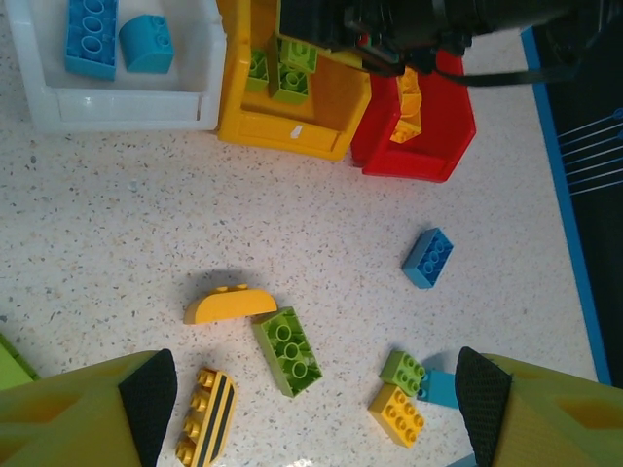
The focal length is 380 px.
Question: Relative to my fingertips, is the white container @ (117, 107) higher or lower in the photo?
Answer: Higher.

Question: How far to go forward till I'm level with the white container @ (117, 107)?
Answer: 19.4cm.

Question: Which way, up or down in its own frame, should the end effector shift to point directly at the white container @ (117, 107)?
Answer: Up.

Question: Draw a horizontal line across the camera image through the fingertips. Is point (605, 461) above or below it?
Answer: Below.

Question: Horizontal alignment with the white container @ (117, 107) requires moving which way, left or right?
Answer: Left.

